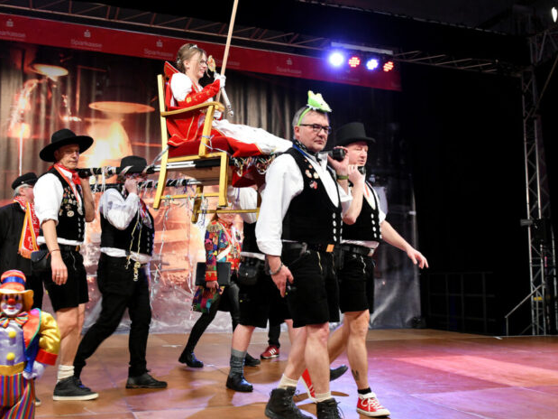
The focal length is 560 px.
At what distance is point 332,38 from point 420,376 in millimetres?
4826

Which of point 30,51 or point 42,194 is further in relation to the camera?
point 30,51

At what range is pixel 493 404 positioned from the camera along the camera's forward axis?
3.39 m

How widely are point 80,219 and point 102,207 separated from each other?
1.21ft

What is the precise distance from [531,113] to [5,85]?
7.67m

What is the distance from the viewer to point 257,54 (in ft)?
29.3

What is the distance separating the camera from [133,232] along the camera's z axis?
380 cm

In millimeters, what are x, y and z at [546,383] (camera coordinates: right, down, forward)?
(1955, 1267, 4152)

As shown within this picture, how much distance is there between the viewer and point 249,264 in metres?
3.69

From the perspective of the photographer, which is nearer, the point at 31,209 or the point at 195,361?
the point at 31,209

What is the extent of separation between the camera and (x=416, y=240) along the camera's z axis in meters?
9.59

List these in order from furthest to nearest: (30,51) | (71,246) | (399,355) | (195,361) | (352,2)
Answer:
1. (352,2)
2. (30,51)
3. (399,355)
4. (195,361)
5. (71,246)

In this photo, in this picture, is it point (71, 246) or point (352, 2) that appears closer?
point (71, 246)

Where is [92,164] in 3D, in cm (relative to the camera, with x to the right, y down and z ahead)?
(-268, -64, 801)

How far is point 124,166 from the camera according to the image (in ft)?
12.3

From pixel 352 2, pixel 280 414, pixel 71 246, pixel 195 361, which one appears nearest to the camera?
pixel 280 414

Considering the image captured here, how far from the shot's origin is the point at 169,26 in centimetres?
866

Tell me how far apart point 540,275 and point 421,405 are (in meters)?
6.08

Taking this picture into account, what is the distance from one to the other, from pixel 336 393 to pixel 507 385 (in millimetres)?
1310

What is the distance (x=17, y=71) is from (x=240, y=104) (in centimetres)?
329

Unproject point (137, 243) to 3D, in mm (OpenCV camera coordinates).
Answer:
(-966, 231, 3814)

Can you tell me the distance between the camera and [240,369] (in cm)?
373

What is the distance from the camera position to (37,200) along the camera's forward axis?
320 cm
